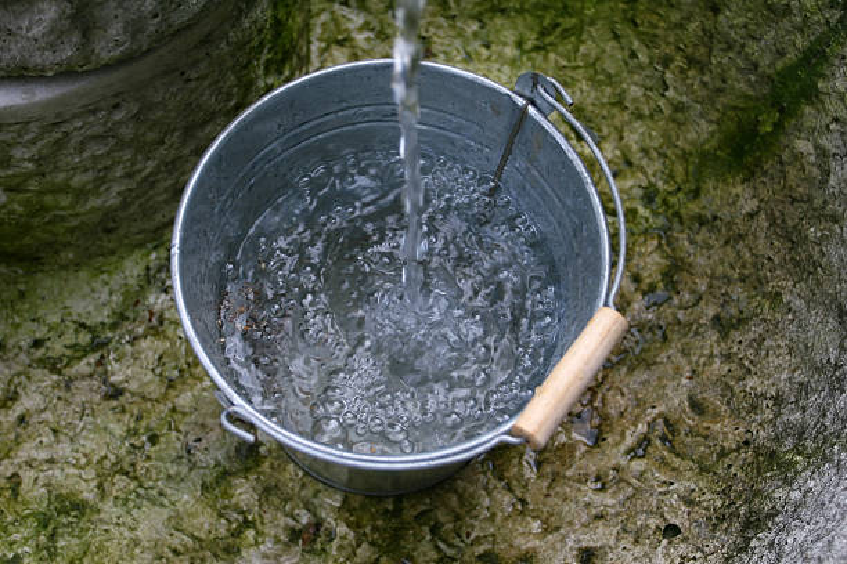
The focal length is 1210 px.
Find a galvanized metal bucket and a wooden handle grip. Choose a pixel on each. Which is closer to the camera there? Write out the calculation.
Galvanized metal bucket: at (442, 132), depth ≈ 94.5 cm
Wooden handle grip: at (569, 378), depth ≈ 74.6 cm
Compare the depths: 74.6 < 94.5
Closer to the camera: wooden handle grip
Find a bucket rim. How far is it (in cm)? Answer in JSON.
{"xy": [291, 436], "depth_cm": 75.2}
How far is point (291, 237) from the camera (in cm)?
94.7
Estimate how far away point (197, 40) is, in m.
0.873
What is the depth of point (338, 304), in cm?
92.8
